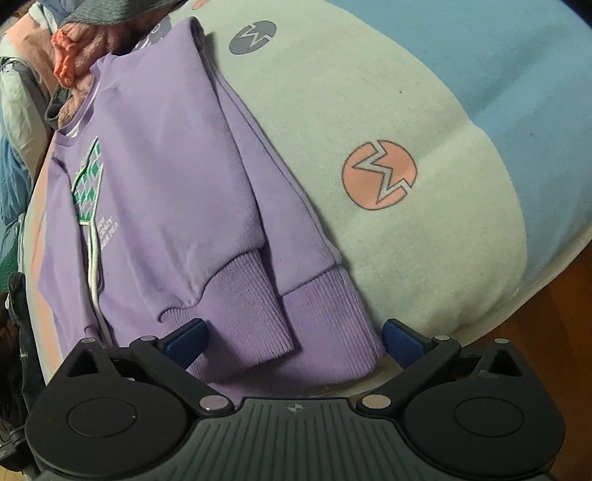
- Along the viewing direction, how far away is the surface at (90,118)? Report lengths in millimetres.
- About 295 mm
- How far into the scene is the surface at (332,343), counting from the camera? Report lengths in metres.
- About 0.122 m
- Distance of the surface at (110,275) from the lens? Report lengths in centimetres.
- About 21.3 cm
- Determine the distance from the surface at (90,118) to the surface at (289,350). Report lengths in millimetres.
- About 451 mm
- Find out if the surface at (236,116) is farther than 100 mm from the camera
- Yes
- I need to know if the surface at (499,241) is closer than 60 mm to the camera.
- No
